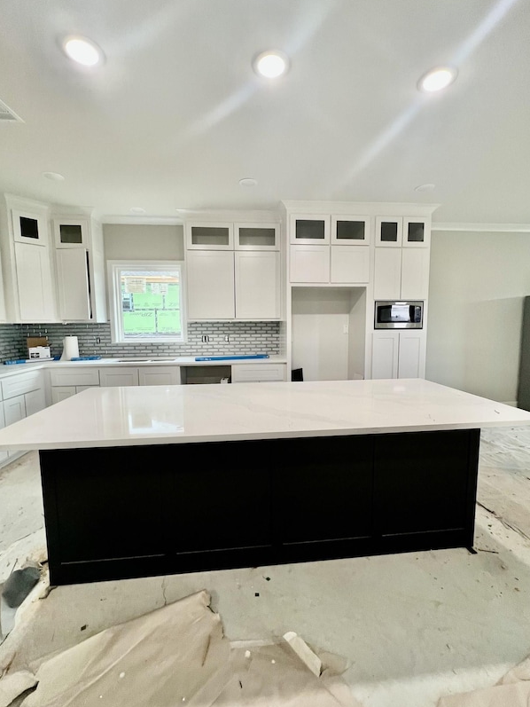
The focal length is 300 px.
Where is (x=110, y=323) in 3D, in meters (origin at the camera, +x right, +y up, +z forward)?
(-2.08, 0.41, 4.08)

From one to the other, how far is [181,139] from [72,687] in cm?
295

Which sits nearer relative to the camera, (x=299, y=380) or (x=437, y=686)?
(x=437, y=686)

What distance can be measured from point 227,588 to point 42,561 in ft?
3.54

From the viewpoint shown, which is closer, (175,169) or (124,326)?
(175,169)

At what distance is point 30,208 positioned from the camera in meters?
3.38

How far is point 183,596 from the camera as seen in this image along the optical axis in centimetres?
149

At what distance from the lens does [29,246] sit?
3.39 metres

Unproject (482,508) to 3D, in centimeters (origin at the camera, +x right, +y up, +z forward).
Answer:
(157, -112, 218)

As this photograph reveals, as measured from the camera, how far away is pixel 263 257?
12.4 feet

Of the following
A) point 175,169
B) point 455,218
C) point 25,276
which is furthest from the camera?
point 455,218

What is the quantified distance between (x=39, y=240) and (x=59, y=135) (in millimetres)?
1775

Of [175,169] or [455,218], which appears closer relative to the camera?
[175,169]

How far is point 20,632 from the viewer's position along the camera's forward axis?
1.34m

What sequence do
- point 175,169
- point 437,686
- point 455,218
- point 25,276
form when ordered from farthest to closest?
point 455,218 → point 25,276 → point 175,169 → point 437,686

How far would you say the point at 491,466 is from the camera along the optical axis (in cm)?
279

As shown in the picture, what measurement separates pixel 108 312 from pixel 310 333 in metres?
2.75

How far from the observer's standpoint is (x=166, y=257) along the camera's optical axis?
4.08 meters

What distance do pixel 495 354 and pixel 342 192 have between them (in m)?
3.38

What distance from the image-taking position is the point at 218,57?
4.87 ft

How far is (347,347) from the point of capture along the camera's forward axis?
4238 millimetres

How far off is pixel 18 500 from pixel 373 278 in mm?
3989

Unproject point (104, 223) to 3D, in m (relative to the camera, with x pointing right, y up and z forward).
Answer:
(-2.10, 1.71, 3.95)
